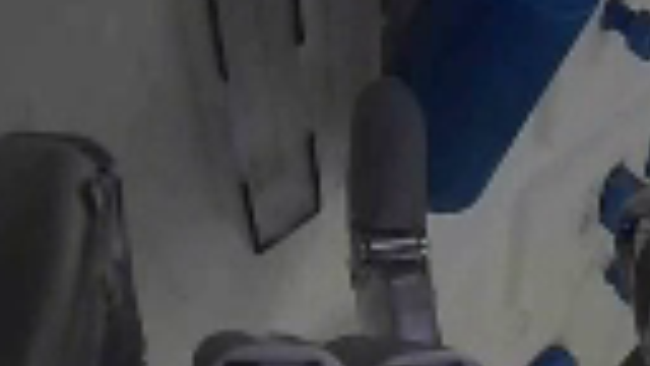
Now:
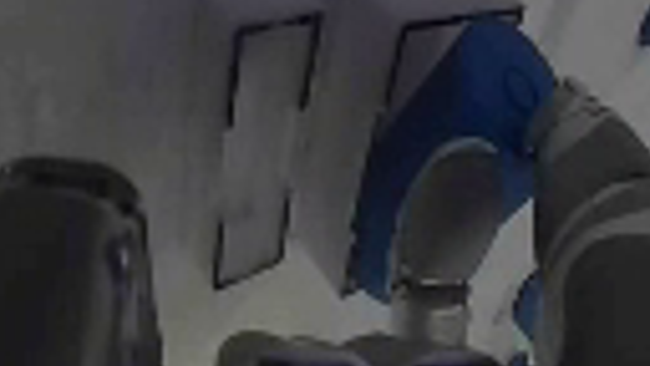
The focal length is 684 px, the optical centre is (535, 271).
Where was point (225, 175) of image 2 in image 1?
[238, 133]
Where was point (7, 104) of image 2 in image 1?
[6, 124]
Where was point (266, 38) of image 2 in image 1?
out of view
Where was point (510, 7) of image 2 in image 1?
out of view
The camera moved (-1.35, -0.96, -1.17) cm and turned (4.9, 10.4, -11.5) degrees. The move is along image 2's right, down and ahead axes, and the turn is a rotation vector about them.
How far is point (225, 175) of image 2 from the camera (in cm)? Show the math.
Match in image 1: (238, 133)
Lens distortion: too large to triangulate
Depth by eye ≈ 12.4 cm
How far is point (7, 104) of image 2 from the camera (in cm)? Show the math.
Match in image 1: (6, 124)
Lens distortion: too large to triangulate
Depth by eye ≈ 9.0 cm
